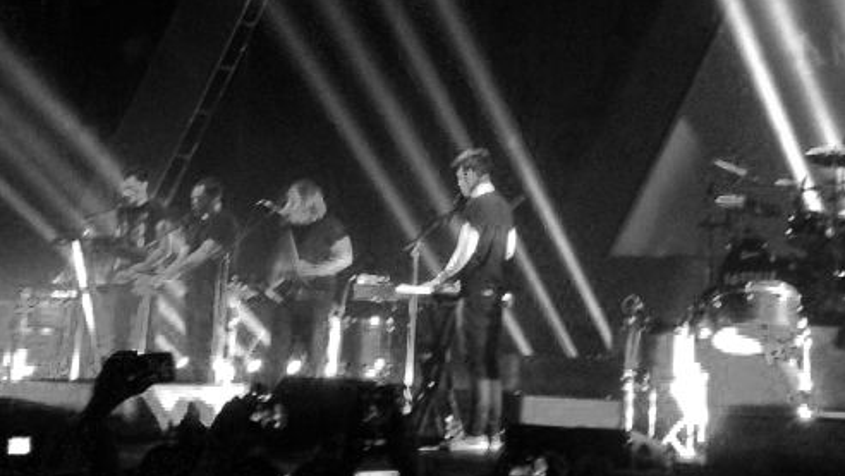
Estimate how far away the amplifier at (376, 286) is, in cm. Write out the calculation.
Edge pixels: (349, 286), (396, 290)
Actual size ≈ 31.1 cm
Apparent size = √((396 - 349)² + (290 - 286)²) = 47 px
Focal length ≈ 1390 px
Distance from the camera = focal length × actual size / apparent size = 1390 × 31.1 / 47 = 919.8 cm
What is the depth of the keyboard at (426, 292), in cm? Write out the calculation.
Edge pixels: (394, 291), (460, 291)
Actual size ≈ 36.3 cm
Apparent size = 460 - 394 = 66 px
Distance from the camera = focal length × actual size / apparent size = 1390 × 36.3 / 66 = 764.5 cm
